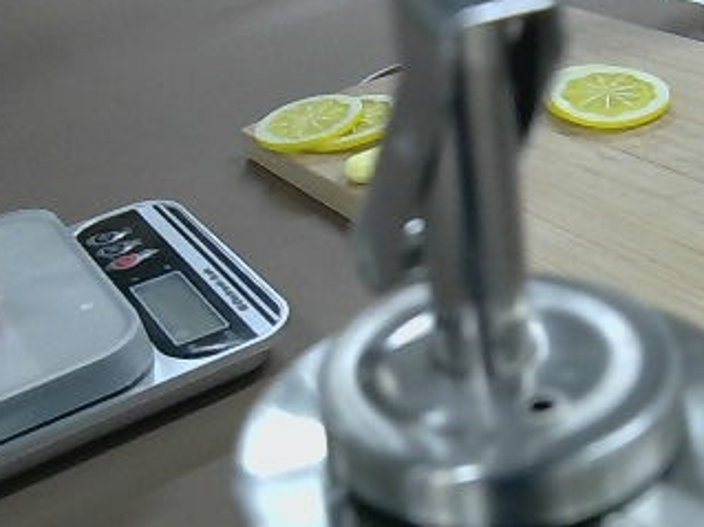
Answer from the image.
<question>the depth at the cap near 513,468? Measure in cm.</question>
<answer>The camera is 14.8 centimetres from the cap near 513,468.</answer>
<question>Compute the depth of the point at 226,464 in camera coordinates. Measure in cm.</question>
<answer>Estimated at 35.1 centimetres.</answer>
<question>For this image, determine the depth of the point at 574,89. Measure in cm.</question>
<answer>About 51.3 centimetres.</answer>
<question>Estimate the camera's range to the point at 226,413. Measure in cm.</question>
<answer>The point at 226,413 sits about 37.6 centimetres away.</answer>
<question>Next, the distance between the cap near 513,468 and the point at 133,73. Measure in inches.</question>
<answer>Around 24.8 inches, point to point.</answer>
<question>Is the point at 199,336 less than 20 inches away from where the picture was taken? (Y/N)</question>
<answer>Y.</answer>
